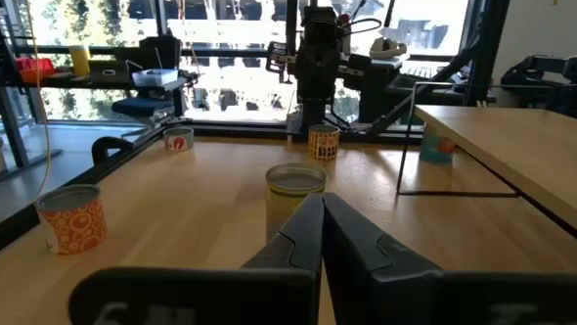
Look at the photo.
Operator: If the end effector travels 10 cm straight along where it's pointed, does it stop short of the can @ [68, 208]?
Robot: yes
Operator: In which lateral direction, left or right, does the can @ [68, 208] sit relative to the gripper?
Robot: To grasp the can @ [68, 208], the jaws have to slide left.
